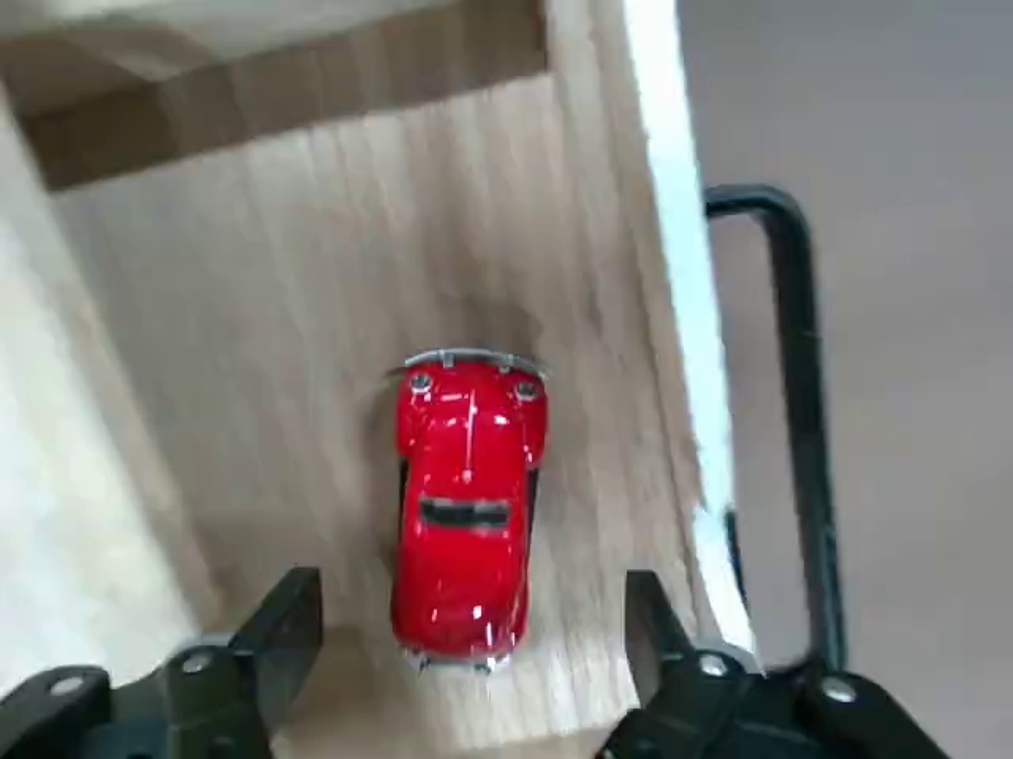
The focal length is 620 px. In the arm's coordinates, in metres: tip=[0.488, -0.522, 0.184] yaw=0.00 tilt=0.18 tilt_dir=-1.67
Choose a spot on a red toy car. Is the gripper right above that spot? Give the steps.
Red toy car: at (467, 522)
Spot straight below the gripper: (478, 573)
Gap right in the image ≈ -0.002 m
Gap up in the image ≈ 0.013 m
Image right, in the arm's axes = (cos(yaw), sin(yaw)) = (cos(0.00), sin(0.00)) = (1.000, 0.000)
Image up, in the arm's axes = (-sin(yaw), cos(yaw)) = (0.000, 1.000)
Move = gap right · image right + gap up · image up = -0.002 · (1.000, 0.000) + 0.013 · (0.000, 1.000) = (-0.002, 0.013) m
Target = tip + move = (0.488, -0.522) + (-0.002, 0.013) = (0.486, -0.509) m
Length of the move = √((-0.002)² + 0.013²) = 0.013 m
Lined up (within 0.02 m)? 0.013 < 0.02, so yes
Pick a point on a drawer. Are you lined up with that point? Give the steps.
Drawer: at (299, 362)
Spot straight below the gripper: (478, 573)
Gap right in the image ≈ -0.058 m
Gap up in the image ≈ 0.045 m
Image right, in the arm's axes = (cos(yaw), sin(yaw)) = (cos(0.00), sin(0.00)) = (1.000, 0.000)
Image up, in the arm's axes = (-sin(yaw), cos(yaw)) = (0.000, 1.000)
Move = gap right · image right + gap up · image up = -0.058 · (1.000, 0.000) + 0.045 · (0.000, 1.000) = (-0.058, 0.045) m
Target = tip + move = (0.488, -0.522) + (-0.058, 0.045) = (0.430, -0.477) m
Length of the move = √((-0.058)² + 0.045²) = 0.073 m
Lined up (within 0.02 m)? 0.073 ≥ 0.02, so no
